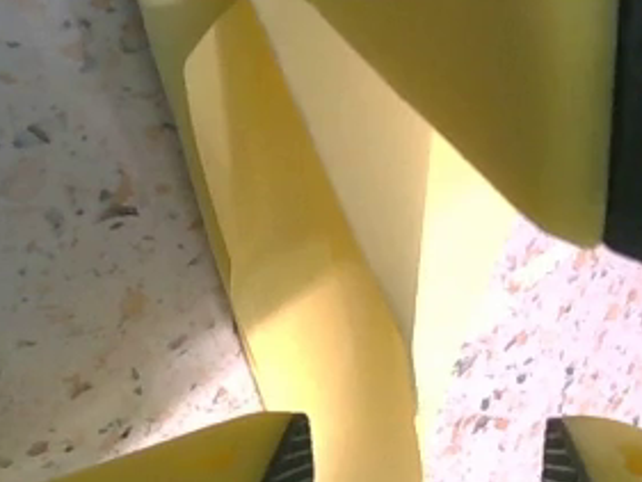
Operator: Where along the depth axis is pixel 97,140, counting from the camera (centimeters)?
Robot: About 9 centimeters from the camera.
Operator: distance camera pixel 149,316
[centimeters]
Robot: Its depth is about 10 centimeters.
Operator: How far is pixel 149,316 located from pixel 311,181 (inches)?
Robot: It's about 1 inch.
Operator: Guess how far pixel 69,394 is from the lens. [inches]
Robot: The camera is 4 inches from pixel 69,394.
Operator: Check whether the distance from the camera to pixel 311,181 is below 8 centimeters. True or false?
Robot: False
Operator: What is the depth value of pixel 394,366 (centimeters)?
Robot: Roughly 12 centimeters.
